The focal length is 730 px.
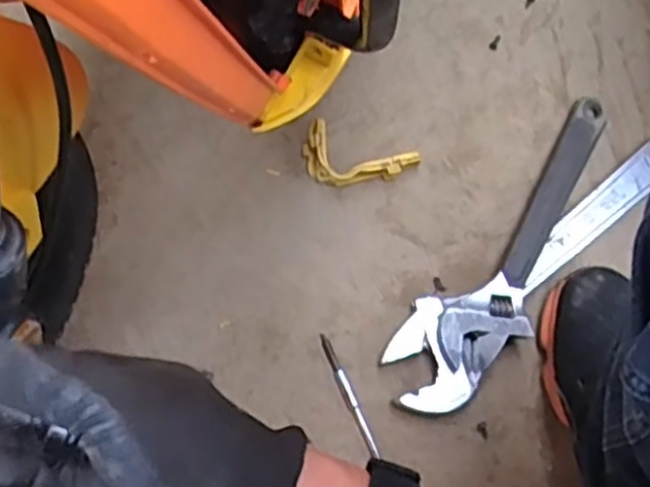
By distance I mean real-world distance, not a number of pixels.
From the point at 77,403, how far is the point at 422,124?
1.662ft

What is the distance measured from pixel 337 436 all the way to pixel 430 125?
0.305 m

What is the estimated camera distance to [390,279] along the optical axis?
670 mm

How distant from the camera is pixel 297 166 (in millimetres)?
689

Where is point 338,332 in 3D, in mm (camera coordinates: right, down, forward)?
(12, 80, 655)

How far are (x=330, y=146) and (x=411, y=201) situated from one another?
9.3 centimetres

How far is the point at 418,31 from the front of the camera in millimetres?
728

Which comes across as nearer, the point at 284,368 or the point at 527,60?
the point at 284,368

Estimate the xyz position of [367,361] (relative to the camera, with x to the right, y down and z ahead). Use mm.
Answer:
(37, 104, 648)

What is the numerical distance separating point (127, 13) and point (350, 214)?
1.612 feet

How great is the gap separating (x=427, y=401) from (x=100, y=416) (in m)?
0.408

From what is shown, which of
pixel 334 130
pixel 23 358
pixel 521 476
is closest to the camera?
pixel 23 358

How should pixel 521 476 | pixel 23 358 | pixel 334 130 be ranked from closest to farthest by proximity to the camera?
pixel 23 358 < pixel 521 476 < pixel 334 130

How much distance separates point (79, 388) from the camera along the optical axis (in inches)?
10.58

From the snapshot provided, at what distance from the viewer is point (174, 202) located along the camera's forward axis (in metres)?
0.679

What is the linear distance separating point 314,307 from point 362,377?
75 mm

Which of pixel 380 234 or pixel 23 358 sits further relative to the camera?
pixel 380 234

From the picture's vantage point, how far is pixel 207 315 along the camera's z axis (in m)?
0.655

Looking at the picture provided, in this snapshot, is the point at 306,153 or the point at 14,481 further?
the point at 306,153

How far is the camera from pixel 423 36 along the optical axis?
28.65 inches

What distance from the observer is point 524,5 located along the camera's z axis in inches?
29.08

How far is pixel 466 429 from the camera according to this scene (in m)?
0.638

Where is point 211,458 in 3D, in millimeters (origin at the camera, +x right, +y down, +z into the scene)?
(-40, 76, 261)
